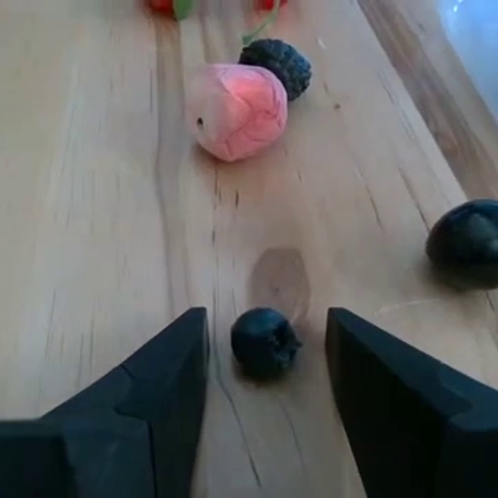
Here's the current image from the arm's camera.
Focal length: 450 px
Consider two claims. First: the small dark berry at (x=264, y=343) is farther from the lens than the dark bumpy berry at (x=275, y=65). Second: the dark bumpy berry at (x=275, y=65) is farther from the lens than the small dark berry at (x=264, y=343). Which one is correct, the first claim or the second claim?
the second claim

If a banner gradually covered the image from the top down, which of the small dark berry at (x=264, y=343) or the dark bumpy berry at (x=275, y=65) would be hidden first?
the dark bumpy berry

